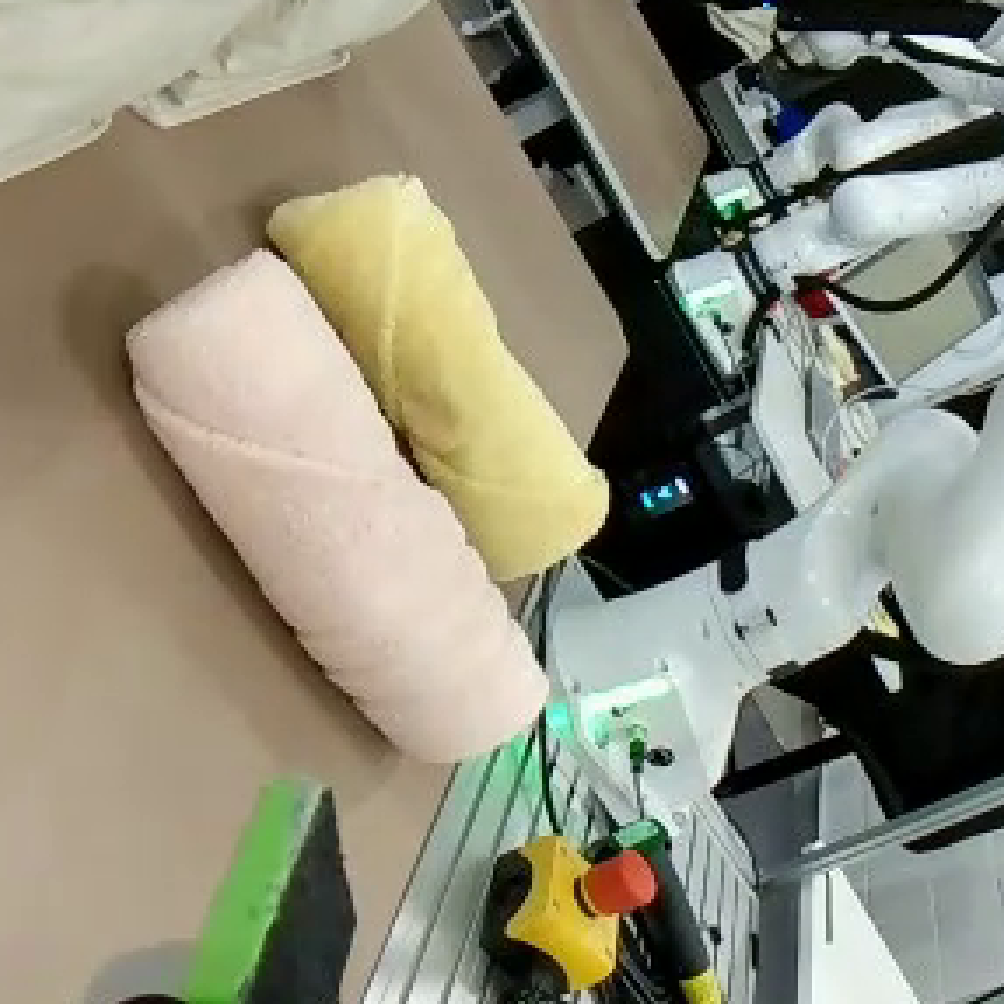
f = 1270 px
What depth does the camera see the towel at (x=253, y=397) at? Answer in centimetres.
43.4 cm
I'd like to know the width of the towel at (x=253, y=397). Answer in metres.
0.072 m
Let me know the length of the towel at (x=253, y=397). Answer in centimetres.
20.9 cm
